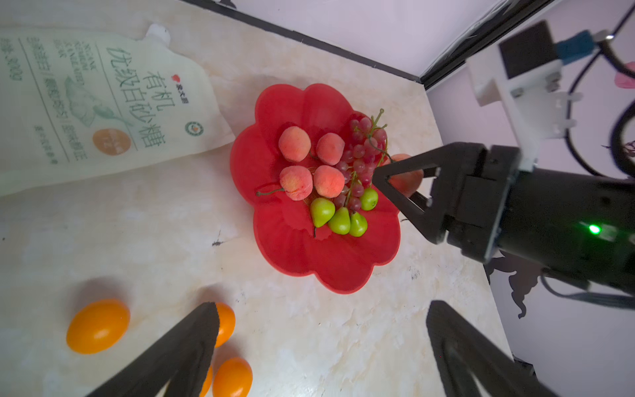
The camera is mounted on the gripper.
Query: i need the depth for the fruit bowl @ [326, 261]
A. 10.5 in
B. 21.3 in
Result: A
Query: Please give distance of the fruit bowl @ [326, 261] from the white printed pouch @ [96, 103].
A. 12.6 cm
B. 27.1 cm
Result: B
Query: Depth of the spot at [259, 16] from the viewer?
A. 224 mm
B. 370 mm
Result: B
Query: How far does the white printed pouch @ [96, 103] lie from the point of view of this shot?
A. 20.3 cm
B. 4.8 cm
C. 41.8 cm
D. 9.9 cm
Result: A
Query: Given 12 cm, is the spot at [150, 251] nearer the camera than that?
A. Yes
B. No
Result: B
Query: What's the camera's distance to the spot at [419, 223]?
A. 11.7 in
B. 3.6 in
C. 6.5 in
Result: C
